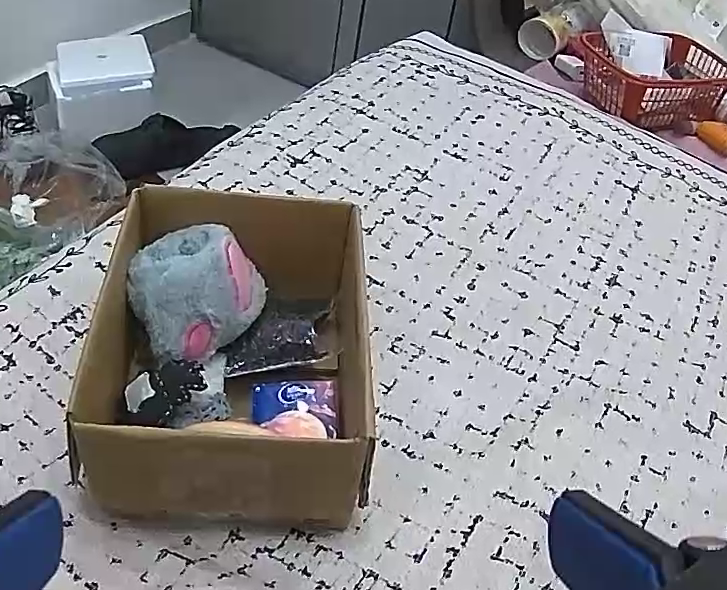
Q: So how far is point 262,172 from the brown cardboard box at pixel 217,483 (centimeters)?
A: 34.1
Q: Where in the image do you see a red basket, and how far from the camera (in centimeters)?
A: 657,77, 83.7 centimeters
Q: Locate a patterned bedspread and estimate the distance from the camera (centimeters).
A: 567,292, 59.0 centimeters
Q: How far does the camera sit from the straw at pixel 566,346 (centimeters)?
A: Not in this picture.
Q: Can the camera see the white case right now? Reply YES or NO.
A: YES.
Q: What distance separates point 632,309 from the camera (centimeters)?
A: 58.5
